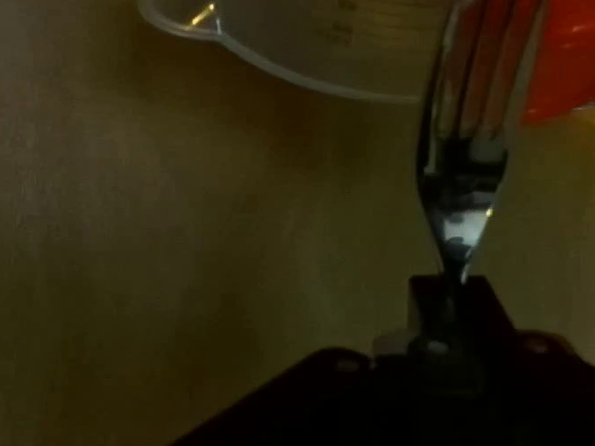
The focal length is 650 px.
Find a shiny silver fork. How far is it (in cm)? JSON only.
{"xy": [487, 50], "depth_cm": 15.6}
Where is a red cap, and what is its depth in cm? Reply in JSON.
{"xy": [593, 39], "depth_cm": 15.9}
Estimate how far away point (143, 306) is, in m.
0.25
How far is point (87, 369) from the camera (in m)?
0.24
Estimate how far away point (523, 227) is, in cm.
36.9
